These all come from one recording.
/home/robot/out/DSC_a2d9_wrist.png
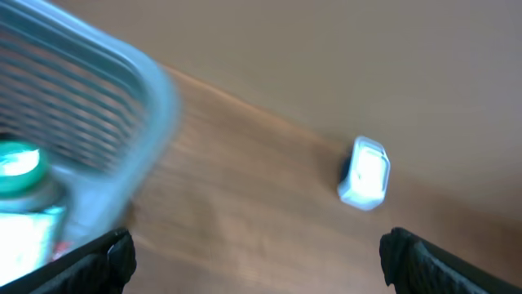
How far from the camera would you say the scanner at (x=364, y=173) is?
58.4cm.

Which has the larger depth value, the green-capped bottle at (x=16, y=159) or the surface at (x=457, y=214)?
The surface at (x=457, y=214).

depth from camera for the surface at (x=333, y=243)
54.6cm.

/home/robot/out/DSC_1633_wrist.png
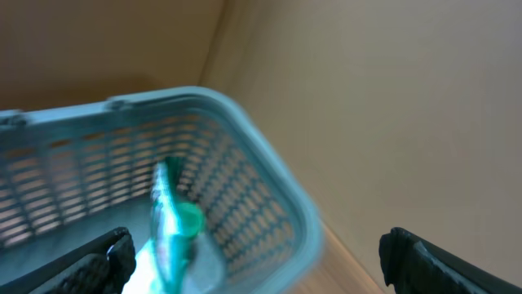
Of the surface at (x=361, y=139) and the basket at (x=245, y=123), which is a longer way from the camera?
The surface at (x=361, y=139).

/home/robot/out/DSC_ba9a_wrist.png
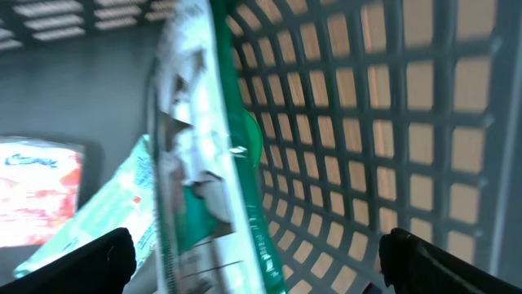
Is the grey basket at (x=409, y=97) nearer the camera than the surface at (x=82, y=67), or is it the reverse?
The grey basket at (x=409, y=97).

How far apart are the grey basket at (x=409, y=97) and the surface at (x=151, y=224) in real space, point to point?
21.2cm.

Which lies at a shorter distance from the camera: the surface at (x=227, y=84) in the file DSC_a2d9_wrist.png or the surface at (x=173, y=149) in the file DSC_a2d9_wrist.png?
The surface at (x=173, y=149) in the file DSC_a2d9_wrist.png.

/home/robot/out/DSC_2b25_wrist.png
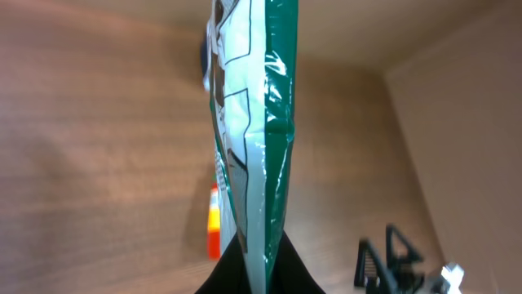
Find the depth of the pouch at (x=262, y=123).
6.3cm.

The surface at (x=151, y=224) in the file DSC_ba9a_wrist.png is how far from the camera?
22.2cm.

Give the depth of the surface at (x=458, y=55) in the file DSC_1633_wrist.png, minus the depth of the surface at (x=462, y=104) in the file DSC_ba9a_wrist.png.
27.8cm.

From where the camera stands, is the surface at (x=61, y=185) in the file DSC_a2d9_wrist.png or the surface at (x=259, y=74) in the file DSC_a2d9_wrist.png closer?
The surface at (x=61, y=185) in the file DSC_a2d9_wrist.png.

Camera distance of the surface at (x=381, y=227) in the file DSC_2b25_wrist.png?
74.5cm.

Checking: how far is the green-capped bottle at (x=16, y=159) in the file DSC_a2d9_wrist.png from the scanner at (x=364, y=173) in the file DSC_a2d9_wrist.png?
58.7cm.

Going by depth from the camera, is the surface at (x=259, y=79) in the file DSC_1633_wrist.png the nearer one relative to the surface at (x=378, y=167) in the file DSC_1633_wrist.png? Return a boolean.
False

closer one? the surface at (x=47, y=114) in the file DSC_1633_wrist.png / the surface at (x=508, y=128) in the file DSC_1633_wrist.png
The surface at (x=47, y=114) in the file DSC_1633_wrist.png.

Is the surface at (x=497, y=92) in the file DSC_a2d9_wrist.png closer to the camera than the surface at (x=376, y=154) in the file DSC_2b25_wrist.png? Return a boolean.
True

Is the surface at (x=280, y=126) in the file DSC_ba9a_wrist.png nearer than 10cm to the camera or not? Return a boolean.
False

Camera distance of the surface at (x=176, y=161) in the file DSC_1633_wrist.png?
48.3cm.

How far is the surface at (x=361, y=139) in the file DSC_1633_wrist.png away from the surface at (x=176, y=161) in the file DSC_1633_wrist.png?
38.8cm.

